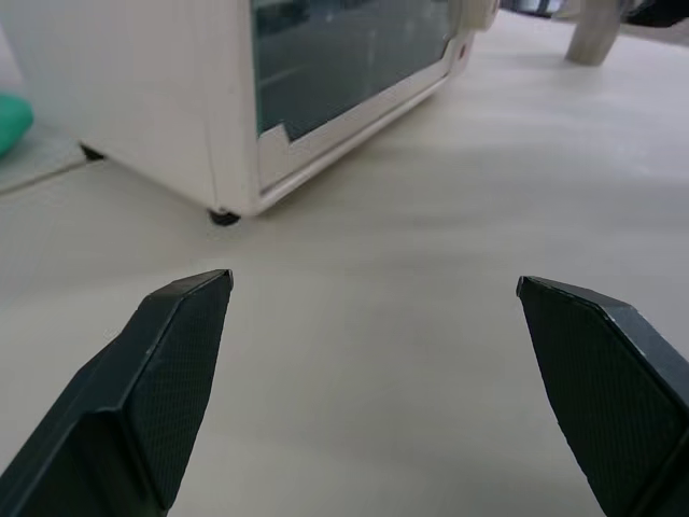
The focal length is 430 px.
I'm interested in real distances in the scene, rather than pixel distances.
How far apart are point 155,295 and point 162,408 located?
0.066 ft

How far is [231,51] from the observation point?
0.160 meters

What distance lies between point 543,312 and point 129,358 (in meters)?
0.080

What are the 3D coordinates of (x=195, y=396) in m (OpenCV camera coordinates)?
(-0.027, 0.025, 0.077)

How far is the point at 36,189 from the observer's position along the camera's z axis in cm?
25.0

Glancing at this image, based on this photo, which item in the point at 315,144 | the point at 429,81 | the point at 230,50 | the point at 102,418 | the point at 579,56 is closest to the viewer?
the point at 102,418

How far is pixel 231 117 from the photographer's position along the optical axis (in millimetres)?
179

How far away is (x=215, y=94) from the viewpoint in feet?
0.579

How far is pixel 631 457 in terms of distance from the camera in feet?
0.207

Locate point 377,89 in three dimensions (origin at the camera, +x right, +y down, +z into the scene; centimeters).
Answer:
(2.2, -10.9, 27.2)

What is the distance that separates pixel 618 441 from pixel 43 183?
0.304 metres

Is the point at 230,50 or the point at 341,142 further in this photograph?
the point at 341,142

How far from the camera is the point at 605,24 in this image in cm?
48.5

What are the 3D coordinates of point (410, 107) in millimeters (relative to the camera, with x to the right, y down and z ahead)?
(53, -120, 333)

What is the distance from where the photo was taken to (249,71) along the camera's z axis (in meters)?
0.167

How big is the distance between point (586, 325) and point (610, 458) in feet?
0.071

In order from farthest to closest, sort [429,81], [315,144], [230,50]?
[429,81]
[315,144]
[230,50]

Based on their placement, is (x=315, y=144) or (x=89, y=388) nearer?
(x=89, y=388)

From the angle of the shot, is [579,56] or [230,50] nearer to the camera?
[230,50]

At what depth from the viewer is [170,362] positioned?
67 millimetres

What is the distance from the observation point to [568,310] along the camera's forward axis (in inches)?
3.18

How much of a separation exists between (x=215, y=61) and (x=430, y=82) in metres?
0.233
